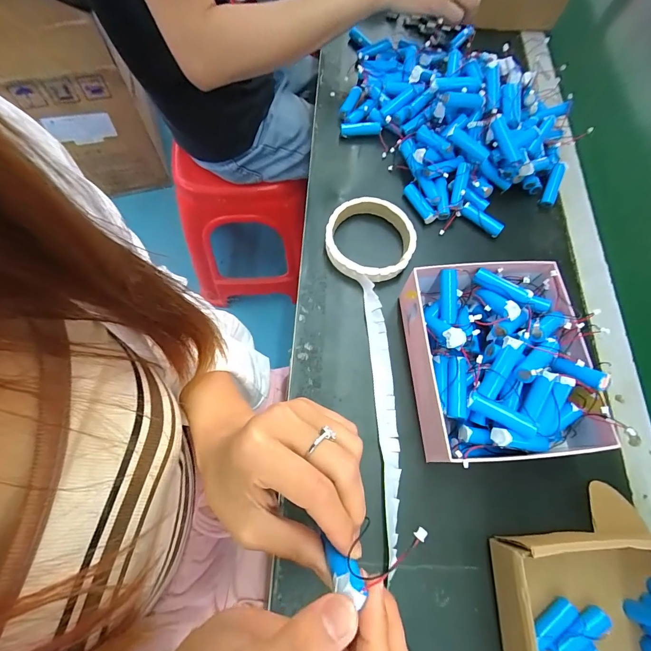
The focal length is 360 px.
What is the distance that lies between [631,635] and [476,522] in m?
0.13

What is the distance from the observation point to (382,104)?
451 millimetres

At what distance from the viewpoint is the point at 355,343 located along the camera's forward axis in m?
0.35

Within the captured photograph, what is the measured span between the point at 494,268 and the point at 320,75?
1.265 ft

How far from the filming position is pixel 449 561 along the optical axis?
0.28 meters

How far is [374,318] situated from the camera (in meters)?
0.35

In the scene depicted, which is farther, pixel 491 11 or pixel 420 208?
pixel 491 11

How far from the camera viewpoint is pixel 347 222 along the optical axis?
41.2 centimetres

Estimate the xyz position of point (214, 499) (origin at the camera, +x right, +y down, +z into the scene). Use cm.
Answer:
(-6.0, 9.5, 19.3)

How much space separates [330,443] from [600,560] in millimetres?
269

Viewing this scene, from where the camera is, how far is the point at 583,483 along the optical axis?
310mm

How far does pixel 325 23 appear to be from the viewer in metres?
0.43

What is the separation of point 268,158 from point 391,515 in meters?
0.68

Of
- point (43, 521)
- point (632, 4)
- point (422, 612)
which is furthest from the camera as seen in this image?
point (632, 4)

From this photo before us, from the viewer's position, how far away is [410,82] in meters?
0.44

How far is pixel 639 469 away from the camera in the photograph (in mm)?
316

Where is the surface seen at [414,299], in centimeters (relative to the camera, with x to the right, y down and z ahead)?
(8.0, -2.4, 31.7)

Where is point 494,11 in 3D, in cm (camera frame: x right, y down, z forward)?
(24.3, -45.2, 51.1)

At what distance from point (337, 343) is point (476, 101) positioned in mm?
313

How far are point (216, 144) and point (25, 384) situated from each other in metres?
0.65

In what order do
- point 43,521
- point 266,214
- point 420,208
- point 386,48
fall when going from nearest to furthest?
1. point 43,521
2. point 420,208
3. point 386,48
4. point 266,214

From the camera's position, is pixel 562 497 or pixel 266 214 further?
pixel 266 214

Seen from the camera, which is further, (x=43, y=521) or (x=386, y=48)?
(x=386, y=48)
